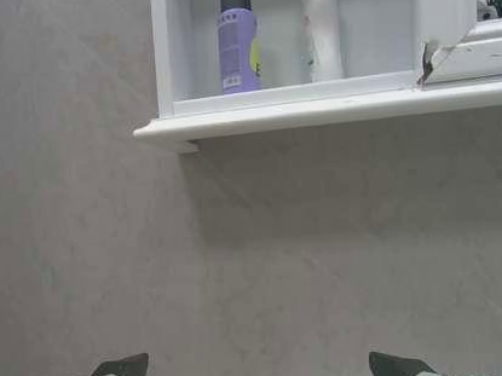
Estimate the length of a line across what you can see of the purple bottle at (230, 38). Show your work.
Actual span: about 3.9 cm
Edges: (218, 40), (254, 37)
Span in the image = sqrt((254 - 218)^2 + (40 - 37)^2) = 36 px
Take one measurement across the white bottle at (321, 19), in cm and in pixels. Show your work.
Actual span: about 3.5 cm
Edges: (305, 21), (337, 18)
Span in the image = sqrt((337 - 305)^2 + (21 - 18)^2) = 32 px
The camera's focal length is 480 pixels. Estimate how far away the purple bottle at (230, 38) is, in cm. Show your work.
Depth = focal length * actual span / span in the image = 480 * 3.9 / 36 = 52.0 cm
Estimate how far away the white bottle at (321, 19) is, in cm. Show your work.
Depth = focal length * actual span / span in the image = 480 * 3.5 / 32 = 52.5 cm
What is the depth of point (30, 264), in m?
0.685
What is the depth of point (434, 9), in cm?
42.7
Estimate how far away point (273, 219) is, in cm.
59.4
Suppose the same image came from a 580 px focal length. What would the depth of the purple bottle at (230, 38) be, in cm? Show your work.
Depth = focal length * actual span / span in the image = 580 * 3.9 / 36 = 62.8 cm
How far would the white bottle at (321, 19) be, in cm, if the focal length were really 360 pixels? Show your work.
Depth = focal length * actual span / span in the image = 360 * 3.5 / 32 = 39.4 cm
